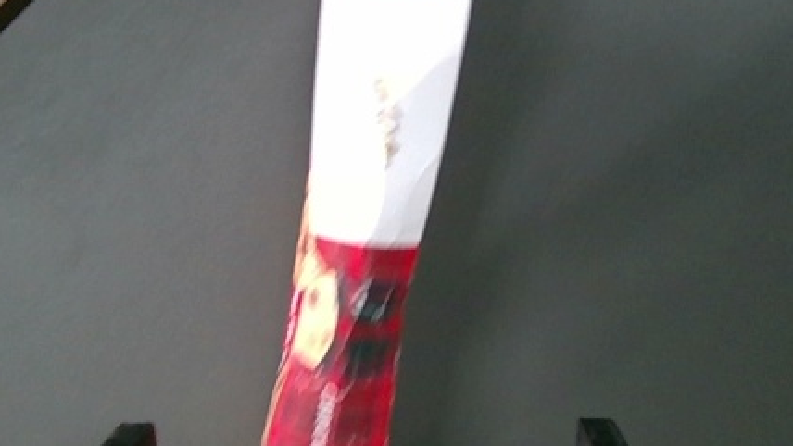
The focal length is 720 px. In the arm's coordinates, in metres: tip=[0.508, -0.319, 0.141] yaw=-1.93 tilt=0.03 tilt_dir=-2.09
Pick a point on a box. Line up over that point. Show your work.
Box: pixel (360, 295)
Going straight down, the gripper lands at: (365, 362)
Gap right in the image ≈ -0.001 m
Gap up in the image ≈ 0.019 m
Image right, in the arm's axes = (cos(yaw), sin(yaw)) = (cos(-1.93), sin(-1.93)) = (-0.352, -0.936)
Image up, in the arm's axes = (-sin(yaw), cos(yaw)) = (0.936, -0.352)
Move = gap right · image right + gap up · image up = -0.001 · (-0.352, -0.936) + 0.019 · (0.936, -0.352) = (0.018, -0.006) m
New position = tip + move = (0.508, -0.319) + (0.018, -0.006) = (0.526, -0.325) m
Length of the move = √(0.018² + (-0.006)²) = 0.019 m
Already lined up (within 0.02 m)? 0.019 < 0.02, so yes
